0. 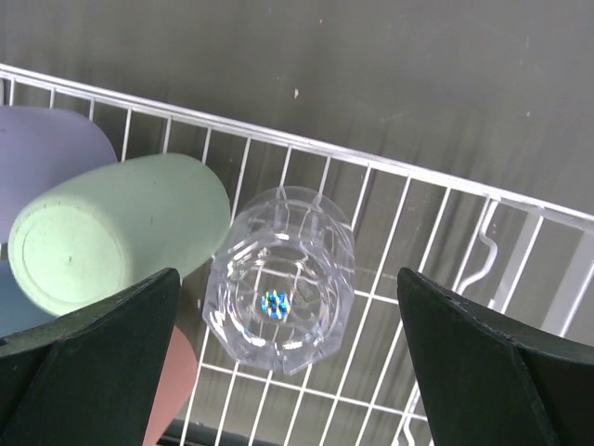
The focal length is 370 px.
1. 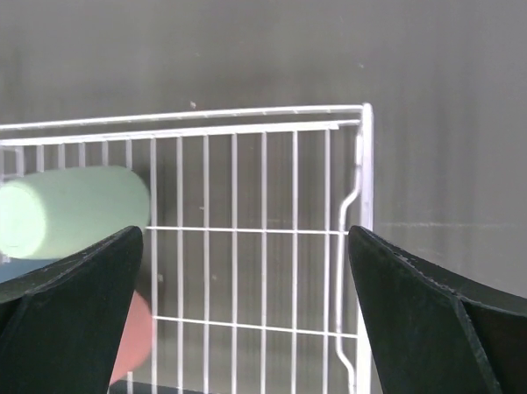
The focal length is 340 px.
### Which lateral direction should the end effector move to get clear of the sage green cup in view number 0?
right

